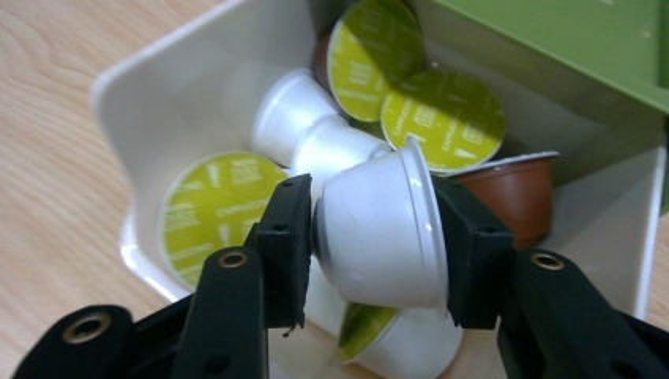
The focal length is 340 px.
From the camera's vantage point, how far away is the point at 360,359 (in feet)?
0.421

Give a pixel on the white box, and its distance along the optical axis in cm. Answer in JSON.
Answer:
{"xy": [174, 95], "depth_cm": 10.9}

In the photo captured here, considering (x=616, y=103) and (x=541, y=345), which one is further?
(x=616, y=103)

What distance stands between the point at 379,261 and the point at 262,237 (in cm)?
2.8

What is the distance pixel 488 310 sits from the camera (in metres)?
0.075

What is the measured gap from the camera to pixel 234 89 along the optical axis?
131mm

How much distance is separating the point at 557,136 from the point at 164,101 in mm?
153

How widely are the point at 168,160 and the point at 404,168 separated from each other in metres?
0.081

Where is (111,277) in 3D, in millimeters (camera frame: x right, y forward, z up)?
(-108, 165, -43)

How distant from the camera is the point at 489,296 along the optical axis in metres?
0.074

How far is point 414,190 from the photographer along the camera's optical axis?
8.1cm

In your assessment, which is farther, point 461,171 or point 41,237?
point 41,237

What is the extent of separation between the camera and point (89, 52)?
0.807 ft

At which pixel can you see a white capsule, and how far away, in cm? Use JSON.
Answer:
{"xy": [376, 232], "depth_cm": 8.0}

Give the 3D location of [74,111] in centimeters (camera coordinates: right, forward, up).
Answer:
(-16.4, 21.6, 4.9)

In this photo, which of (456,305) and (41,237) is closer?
(456,305)

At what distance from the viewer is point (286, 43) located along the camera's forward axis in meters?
0.144

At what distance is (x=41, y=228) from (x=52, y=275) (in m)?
0.028

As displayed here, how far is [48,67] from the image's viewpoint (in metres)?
0.232
